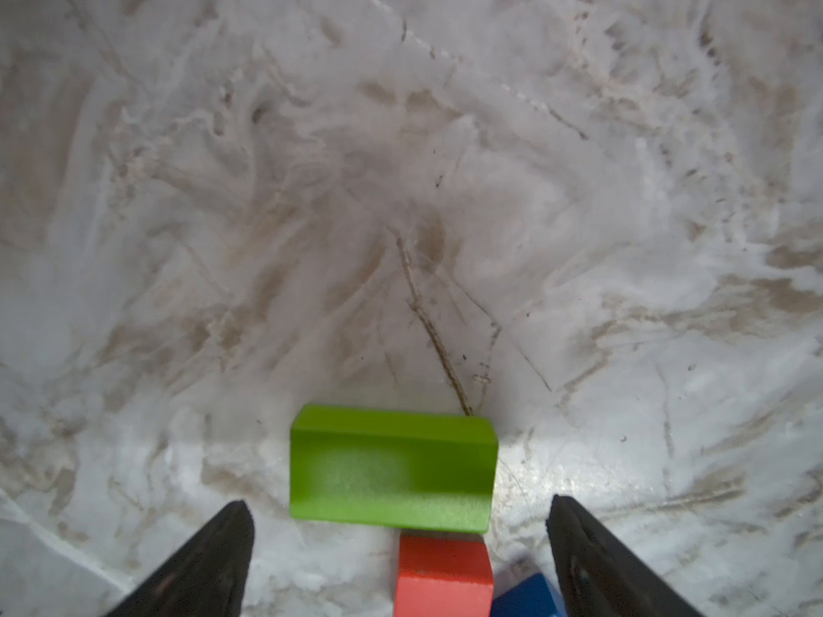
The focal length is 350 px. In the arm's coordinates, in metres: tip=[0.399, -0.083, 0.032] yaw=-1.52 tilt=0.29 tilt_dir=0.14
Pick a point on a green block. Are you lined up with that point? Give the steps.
Green block: at (391, 469)
Where the gripper would land: (400, 500)
Offset right in the picture ≈ -0.002 m
Offset up in the picture ≈ 0.010 m
Picture right, in the arm's axes = (cos(yaw), sin(yaw)) = (cos(-1.52), sin(-1.52)) = (0.051, -0.999)
Picture up, in the arm's axes = (-sin(yaw), cos(yaw)) = (0.999, 0.051)
Move = offset right · picture right + offset up · picture up = -0.002 · (0.051, -0.999) + 0.010 · (0.999, 0.051) = (0.010, 0.003) m
New position = tip + move = (0.399, -0.083) + (0.010, 0.003) = (0.409, -0.080) m
Length of the move = √(0.010² + 0.003²) = 0.010 m
Lined up (within 0.02 m)? 0.010 < 0.02, so yes
